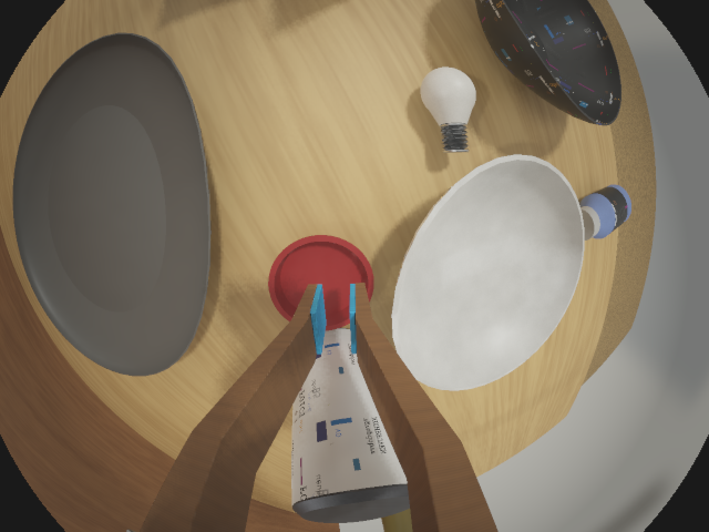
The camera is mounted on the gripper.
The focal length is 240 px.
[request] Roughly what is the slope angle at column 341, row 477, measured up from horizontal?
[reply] 90°
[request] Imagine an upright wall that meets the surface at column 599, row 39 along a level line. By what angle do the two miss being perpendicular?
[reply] 75°
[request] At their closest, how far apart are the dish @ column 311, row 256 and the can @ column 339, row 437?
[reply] 0.5 centimeters
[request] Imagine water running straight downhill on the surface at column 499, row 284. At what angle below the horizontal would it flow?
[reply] 0°
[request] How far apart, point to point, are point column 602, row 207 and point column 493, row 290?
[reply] 14.0 centimeters
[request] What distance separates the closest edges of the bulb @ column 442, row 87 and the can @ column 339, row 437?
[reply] 13.2 centimeters
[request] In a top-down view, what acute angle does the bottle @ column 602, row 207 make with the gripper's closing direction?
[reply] 17°
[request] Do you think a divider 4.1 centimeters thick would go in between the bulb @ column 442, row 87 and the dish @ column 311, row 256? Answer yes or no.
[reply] yes
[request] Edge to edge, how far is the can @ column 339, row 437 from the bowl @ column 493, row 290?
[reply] 1.3 centimeters
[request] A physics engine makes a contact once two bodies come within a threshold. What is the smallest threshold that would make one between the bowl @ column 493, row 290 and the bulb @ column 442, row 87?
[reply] 1.3 centimeters
